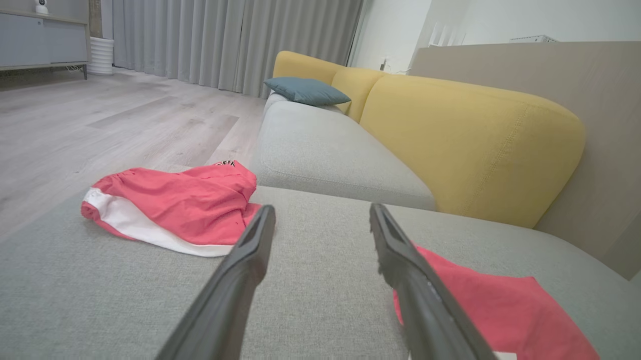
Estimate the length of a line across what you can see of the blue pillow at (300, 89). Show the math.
True size ≈ 64.1 cm
Endpoints: (264, 82), (350, 99)
Apparent size = √((350 − 264)² + (99 − 82)²) = 88 px
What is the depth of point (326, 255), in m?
0.31
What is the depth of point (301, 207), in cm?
41.7
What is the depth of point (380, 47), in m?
2.35
